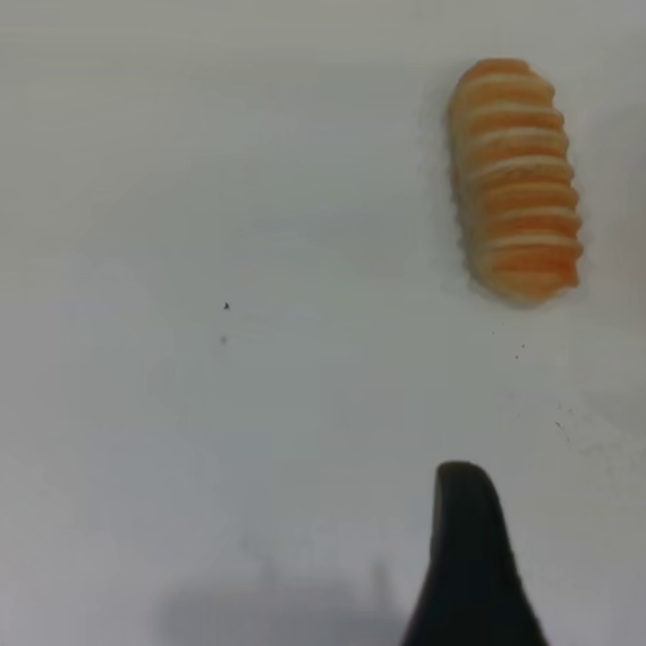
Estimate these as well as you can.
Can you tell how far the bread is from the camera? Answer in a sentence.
The camera depth at the bread is 44.8 cm.

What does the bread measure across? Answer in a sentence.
The bread is roughly 6.5 cm across.

